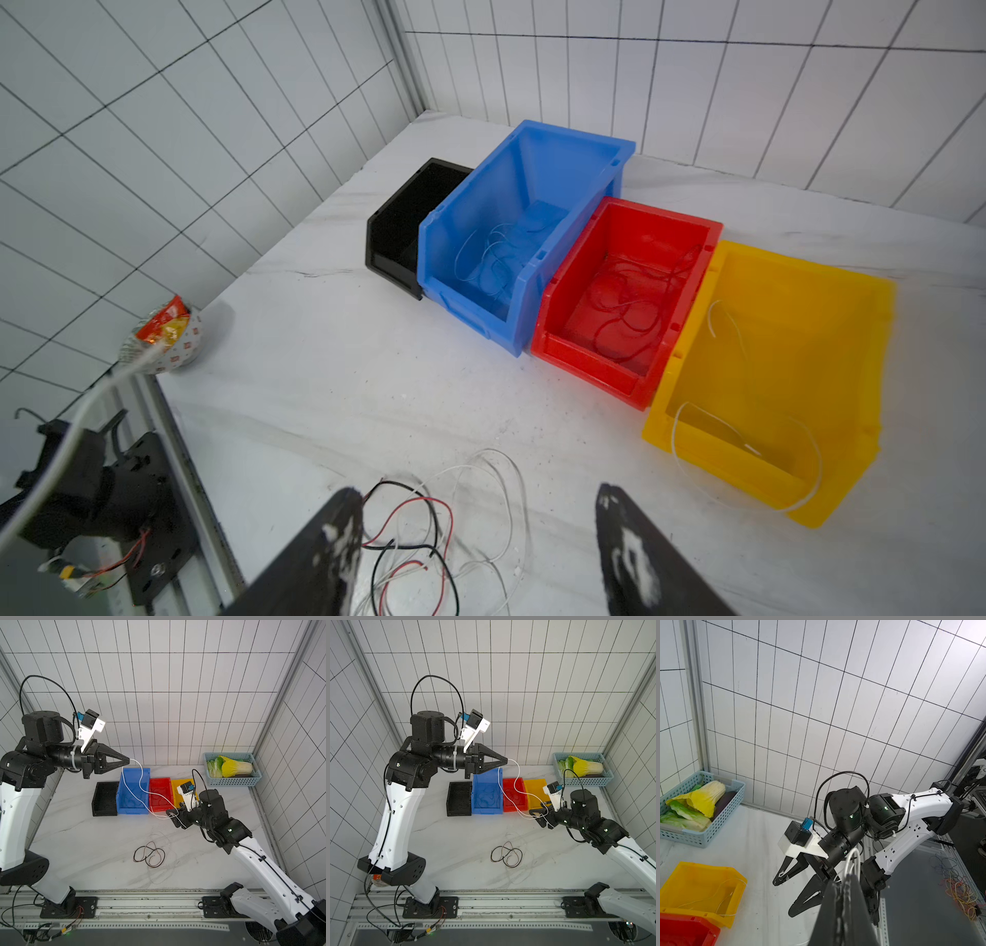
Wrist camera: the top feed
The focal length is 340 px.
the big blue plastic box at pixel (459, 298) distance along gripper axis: 29.9 cm
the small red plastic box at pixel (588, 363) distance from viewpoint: 33.3 cm
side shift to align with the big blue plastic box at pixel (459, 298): Left: 2.5 cm
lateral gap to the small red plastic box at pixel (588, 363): Right: 10.3 cm
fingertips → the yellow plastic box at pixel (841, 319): 37.3 cm
